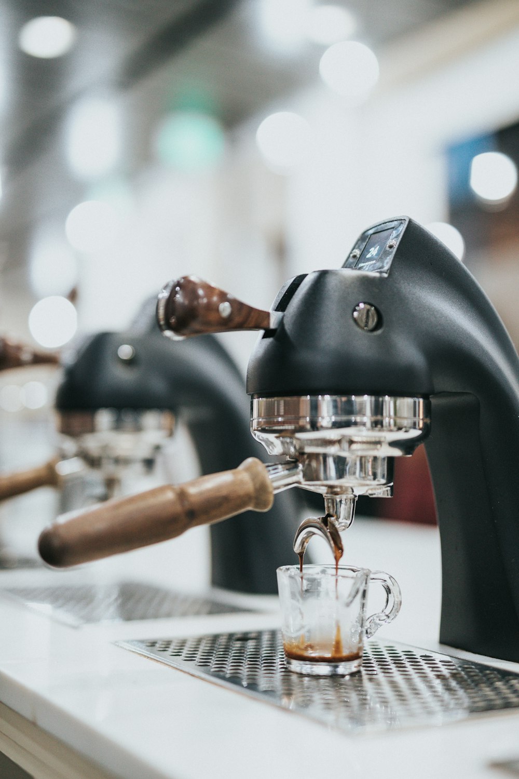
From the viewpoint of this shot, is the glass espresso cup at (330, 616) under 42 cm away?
Nope.

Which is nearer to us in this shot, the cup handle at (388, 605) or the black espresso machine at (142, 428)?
The cup handle is the nearer one.

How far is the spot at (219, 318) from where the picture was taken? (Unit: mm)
767 mm.

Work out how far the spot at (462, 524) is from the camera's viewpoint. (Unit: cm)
I'd say 88.2 cm.

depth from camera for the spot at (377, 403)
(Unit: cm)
Around 78.7 cm.

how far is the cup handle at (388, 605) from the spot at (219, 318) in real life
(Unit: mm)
Looks like 211 mm.

